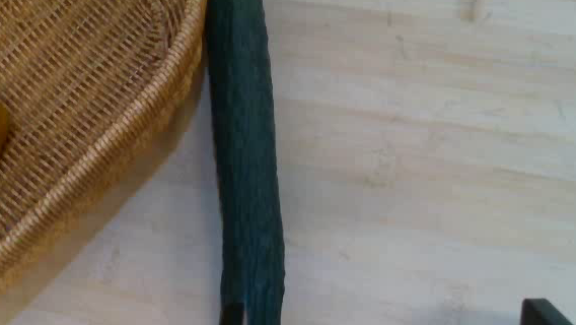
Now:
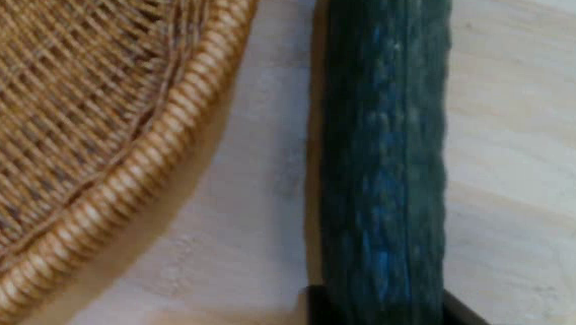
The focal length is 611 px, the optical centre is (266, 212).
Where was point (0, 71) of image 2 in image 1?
[75, 77]
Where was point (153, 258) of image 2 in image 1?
[167, 164]
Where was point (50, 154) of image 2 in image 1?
[106, 117]
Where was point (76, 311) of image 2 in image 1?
[128, 197]
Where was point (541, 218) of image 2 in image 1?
[371, 115]
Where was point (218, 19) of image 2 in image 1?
[186, 18]
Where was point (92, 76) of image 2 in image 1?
[126, 74]
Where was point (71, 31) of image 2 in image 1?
[112, 52]
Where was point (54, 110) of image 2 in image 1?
[107, 92]
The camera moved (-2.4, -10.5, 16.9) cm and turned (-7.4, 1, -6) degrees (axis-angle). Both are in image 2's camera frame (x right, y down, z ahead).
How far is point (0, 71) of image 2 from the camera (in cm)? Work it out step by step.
Same point in image 1: (75, 77)
Lens distortion: small
Without the rotation = (75, 77) rotated by (7.4, -1, 6) degrees = (75, -31)
Disparity in y = -31 - 71 = -102 px
Pixels from centre = -31 - 212 = -243 px
Depth = (focal length * move down - pixels from centre * move ahead) / disparity = (611 * (-10.5) - (-243) * 16.9) / (-102) = (-6415.5 - (-4106.7)) / (-102) = -2308.8 / (-102) = 22.6 cm
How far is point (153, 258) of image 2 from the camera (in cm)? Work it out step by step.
Same point in image 1: (167, 164)
Lens distortion: small
Without the rotation = (167, 164) rotated by (7.4, -1, 6) degrees = (164, 72)
Disparity in y = 72 - 258 = -186 px
Pixels from centre = 72 - 212 = -140 px
Depth = (focal length * move down - pixels from centre * move ahead) / disparity = (611 * (-10.5) - (-140) * 16.9) / (-186) = (-6415.5 - (-2366)) / (-186) = -4049.5 / (-186) = 21.8 cm
